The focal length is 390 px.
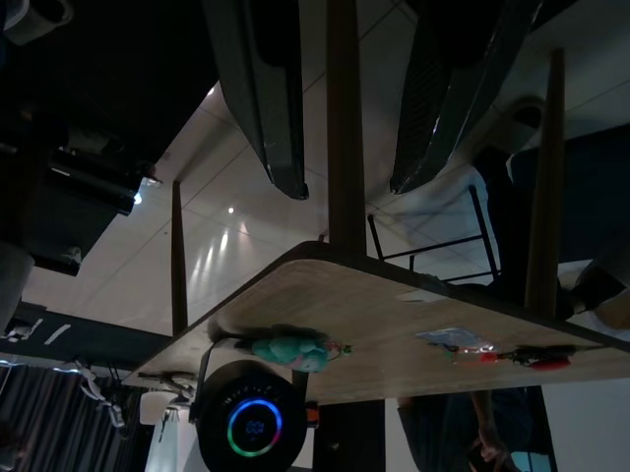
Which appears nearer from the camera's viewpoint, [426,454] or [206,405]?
[206,405]

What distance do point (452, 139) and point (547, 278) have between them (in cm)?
69.6

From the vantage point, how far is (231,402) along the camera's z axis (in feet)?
1.543

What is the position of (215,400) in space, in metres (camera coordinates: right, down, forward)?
(-0.118, 0.196, 0.466)

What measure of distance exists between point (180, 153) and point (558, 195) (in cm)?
103.3

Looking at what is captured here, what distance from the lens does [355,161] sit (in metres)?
0.485

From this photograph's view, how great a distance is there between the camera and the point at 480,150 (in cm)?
119.5

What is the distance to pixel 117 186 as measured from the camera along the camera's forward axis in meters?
1.266

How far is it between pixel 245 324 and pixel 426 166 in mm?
395

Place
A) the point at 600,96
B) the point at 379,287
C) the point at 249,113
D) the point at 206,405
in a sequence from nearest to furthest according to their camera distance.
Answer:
the point at 249,113, the point at 379,287, the point at 206,405, the point at 600,96

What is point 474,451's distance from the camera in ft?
3.616

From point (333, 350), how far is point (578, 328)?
308 mm

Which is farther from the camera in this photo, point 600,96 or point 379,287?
point 600,96

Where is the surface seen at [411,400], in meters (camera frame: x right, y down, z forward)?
(0.311, 0.520, 1.239)

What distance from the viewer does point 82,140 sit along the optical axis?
1.108 m

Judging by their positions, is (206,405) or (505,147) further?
(505,147)

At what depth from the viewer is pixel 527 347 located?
52.8cm

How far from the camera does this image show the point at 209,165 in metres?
1.296

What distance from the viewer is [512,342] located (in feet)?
1.678

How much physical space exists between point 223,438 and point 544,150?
0.791m

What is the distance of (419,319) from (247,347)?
0.228 meters

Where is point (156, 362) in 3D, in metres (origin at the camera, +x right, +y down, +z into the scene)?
(-0.295, 0.234, 0.728)

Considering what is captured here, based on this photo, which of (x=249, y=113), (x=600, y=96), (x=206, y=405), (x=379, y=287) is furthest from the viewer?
(x=600, y=96)
